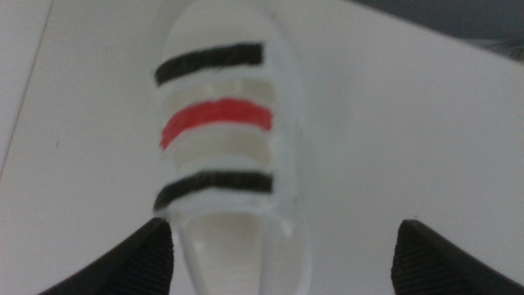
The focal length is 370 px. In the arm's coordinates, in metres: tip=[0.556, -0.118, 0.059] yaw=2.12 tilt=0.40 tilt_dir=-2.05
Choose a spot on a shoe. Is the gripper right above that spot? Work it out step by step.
Shoe: pixel (233, 156)
Going straight down, the gripper lands at: (299, 216)
Gap right in the image ≈ -0.018 m
Gap up in the image ≈ 0.028 m
Image right, in the arm's axes = (cos(yaw), sin(yaw)) = (cos(2.12), sin(2.12)) = (-0.522, 0.853)
Image up, in the arm's axes = (-sin(yaw), cos(yaw)) = (-0.853, -0.522)
Move = gap right × image right + gap up × image up = -0.018 × (-0.522, 0.853) + 0.028 × (-0.853, -0.522) = (-0.014, -0.030) m
Goal = tip + move = (0.556, -0.118) + (-0.014, -0.030) = (0.542, -0.148) m
Distance to move = √((-0.014)² + (-0.030)²) = 0.033 m
Lined up (within 0.02 m)? 0.033 ≥ 0.02, so no
